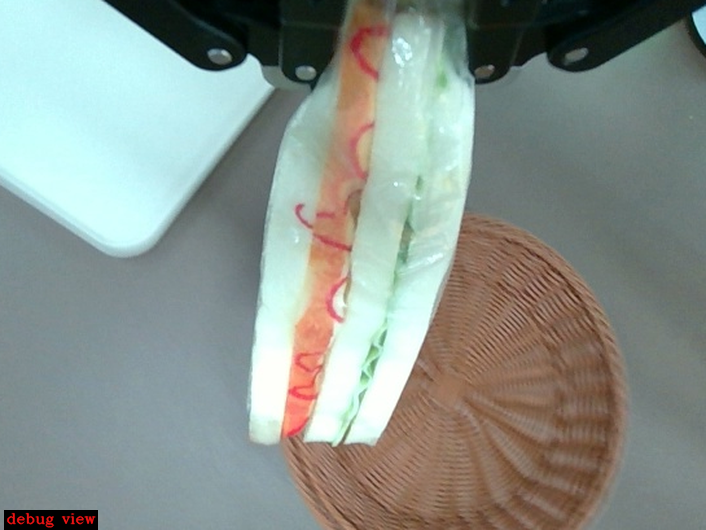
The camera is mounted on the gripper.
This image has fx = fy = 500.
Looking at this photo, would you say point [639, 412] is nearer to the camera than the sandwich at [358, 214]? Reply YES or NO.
NO

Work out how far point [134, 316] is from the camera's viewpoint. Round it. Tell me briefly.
The photo places point [134, 316] at a depth of 16 inches.

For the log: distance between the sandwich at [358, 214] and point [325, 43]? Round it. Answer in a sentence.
The real-world distance between the sandwich at [358, 214] and point [325, 43] is approximately 2 inches.

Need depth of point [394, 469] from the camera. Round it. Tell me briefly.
The camera sees point [394, 469] at a depth of 16 inches.

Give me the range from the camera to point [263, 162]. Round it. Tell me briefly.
The camera's distance to point [263, 162] comes out to 18 inches.

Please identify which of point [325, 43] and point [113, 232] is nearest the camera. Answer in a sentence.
Of point [325, 43] and point [113, 232], the lower depth value goes to point [325, 43].

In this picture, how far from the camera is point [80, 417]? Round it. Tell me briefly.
The distance between the lens and point [80, 417] is 15 inches.

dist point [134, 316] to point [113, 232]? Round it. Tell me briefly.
The distance of point [134, 316] from point [113, 232] is about 3 inches.

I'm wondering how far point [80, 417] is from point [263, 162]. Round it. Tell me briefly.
The straight-line distance between point [263, 162] and point [80, 417] is 10 inches.

